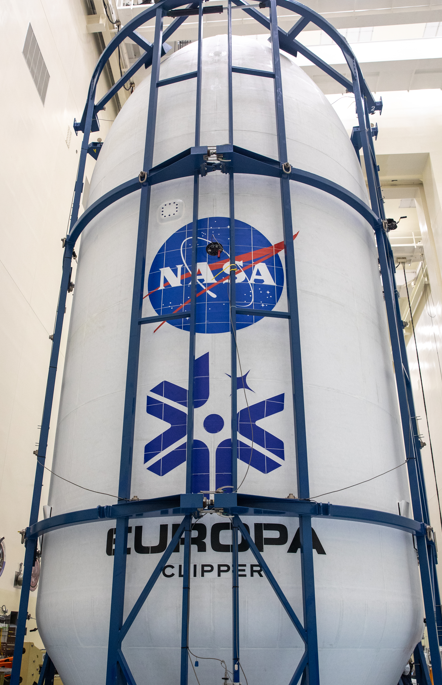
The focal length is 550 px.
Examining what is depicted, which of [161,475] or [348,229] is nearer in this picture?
[161,475]

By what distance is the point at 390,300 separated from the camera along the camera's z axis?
25.7ft

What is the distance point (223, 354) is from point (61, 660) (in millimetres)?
3779

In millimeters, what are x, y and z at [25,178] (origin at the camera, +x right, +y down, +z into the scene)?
(-5017, -4212, 14191)

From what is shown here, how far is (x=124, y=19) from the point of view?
19.5 metres

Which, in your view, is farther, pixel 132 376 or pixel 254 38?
pixel 254 38

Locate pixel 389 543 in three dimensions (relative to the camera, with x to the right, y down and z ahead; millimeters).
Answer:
(1868, 2221, 6161)

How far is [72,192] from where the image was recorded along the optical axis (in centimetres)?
1764

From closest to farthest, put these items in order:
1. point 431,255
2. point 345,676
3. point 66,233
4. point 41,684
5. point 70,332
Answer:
1. point 345,676
2. point 41,684
3. point 70,332
4. point 66,233
5. point 431,255

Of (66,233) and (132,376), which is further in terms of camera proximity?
(66,233)

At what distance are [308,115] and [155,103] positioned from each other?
238 centimetres

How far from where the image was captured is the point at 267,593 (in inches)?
209

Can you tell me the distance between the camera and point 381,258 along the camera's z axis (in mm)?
8194

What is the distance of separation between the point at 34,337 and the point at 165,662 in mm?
10967

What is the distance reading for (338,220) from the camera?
772cm

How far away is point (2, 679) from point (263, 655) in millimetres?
6973

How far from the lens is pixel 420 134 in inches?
867

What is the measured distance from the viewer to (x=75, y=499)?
258 inches

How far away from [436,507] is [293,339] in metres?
23.6

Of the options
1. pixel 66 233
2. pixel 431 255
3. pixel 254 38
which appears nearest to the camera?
pixel 254 38

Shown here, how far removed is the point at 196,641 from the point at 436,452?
23896 mm

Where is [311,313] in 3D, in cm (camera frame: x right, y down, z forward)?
(110, -35, 674)

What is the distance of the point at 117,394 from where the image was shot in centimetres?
659
